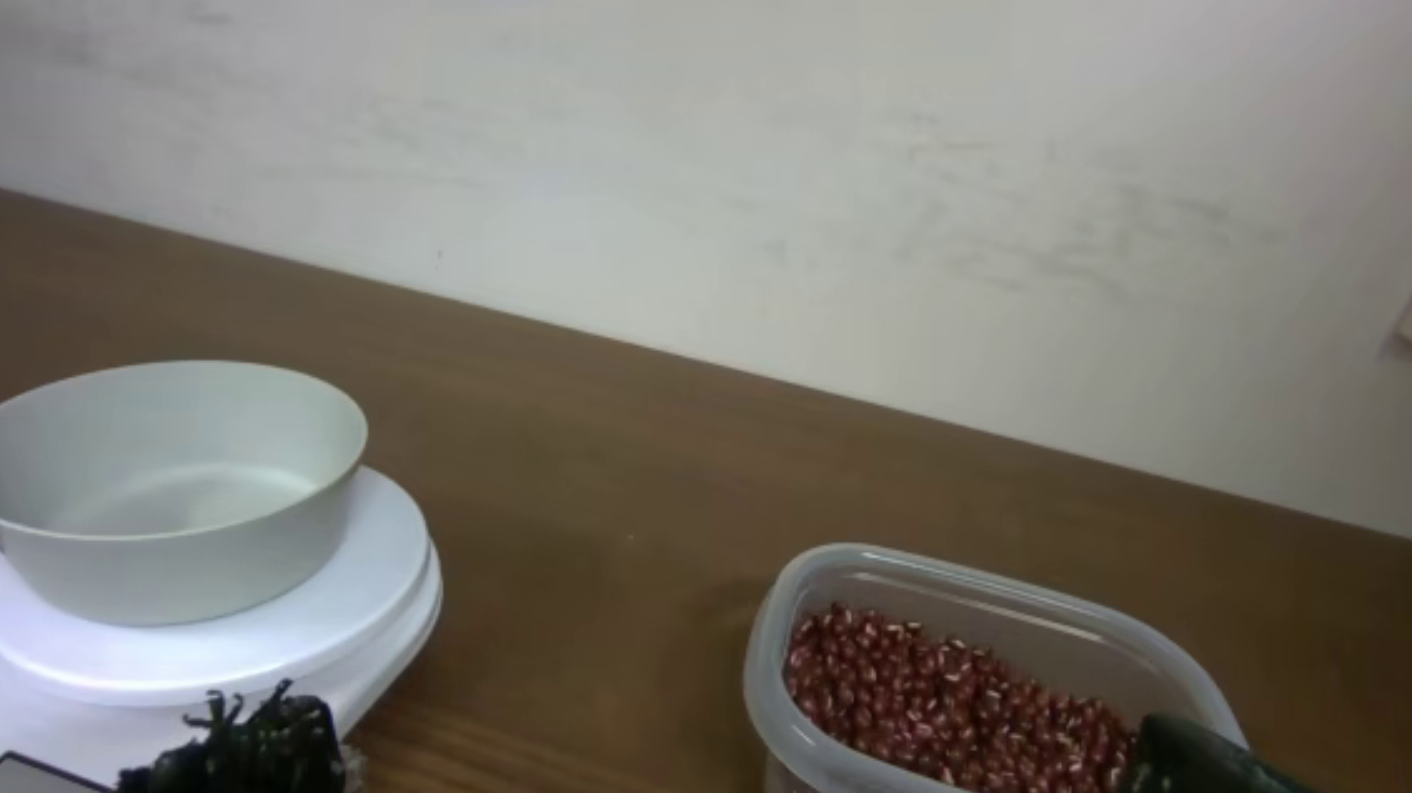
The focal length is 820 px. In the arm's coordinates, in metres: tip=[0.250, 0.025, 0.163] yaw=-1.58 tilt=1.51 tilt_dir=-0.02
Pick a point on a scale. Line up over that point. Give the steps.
Scale: pixel (73, 689)
Where the gripper would land: below the image
Gap right in the image: about -0.185 m
Gap up in the image: about 0.113 m
Image right, in the arm's axes = (cos(yaw), sin(yaw)) = (cos(-1.58), sin(-1.58)) = (-0.009, -1.000)
Image up, in the arm's axes = (-sin(yaw), cos(yaw)) = (1.000, -0.009)
Move = gap right * image right + gap up * image up = -0.185 * (-0.009, -1.000) + 0.113 * (1.000, -0.009) = (0.115, 0.184) m
New position = tip + move = (0.250, 0.025) + (0.115, 0.184) = (0.365, 0.209) m
Distance to move = sqrt(0.115^2 + 0.184^2) = 0.217 m
Lined up before the move (within 0.02 m)? 0.217 >= 0.02, so no
